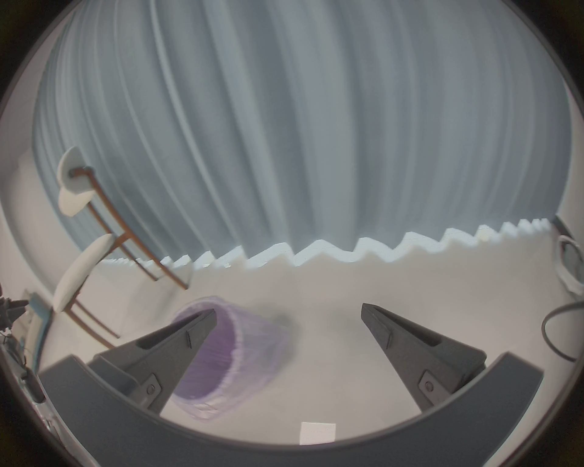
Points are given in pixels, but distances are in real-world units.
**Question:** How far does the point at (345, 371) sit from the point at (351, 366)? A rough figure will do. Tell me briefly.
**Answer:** About 22 mm.

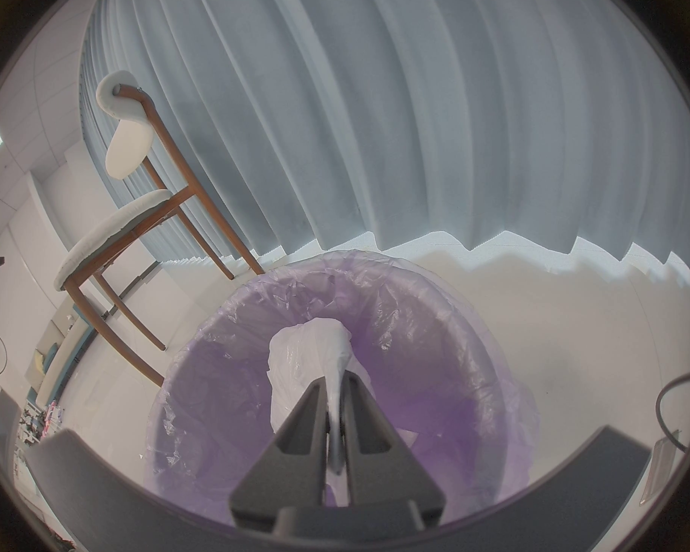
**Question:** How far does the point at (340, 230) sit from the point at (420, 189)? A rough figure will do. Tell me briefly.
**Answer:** About 264 mm.

